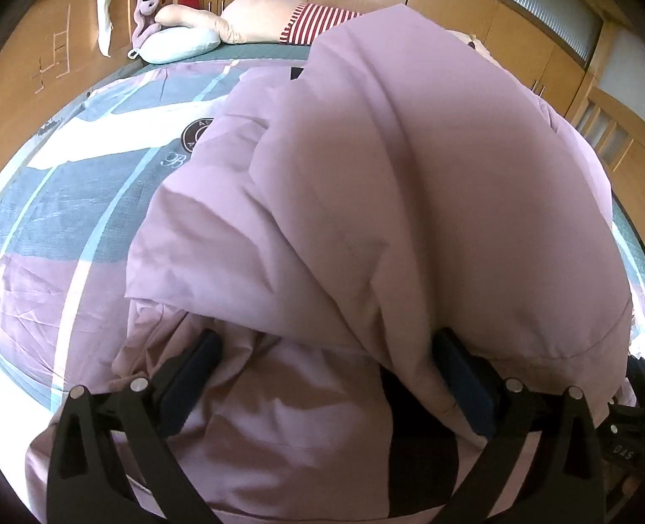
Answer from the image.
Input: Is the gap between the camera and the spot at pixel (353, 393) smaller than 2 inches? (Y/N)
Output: N
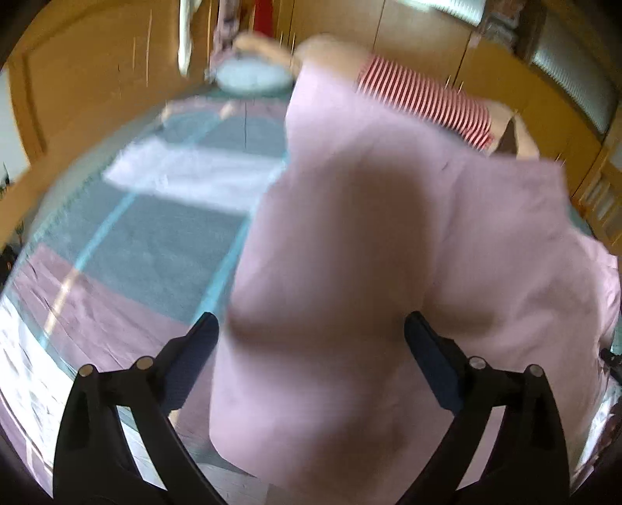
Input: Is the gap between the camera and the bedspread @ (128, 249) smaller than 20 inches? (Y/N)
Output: Y
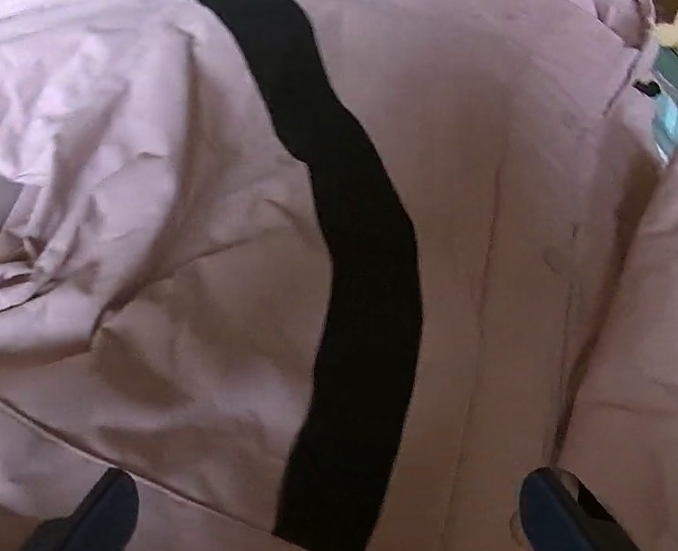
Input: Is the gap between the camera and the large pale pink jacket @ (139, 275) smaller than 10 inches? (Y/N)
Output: Y
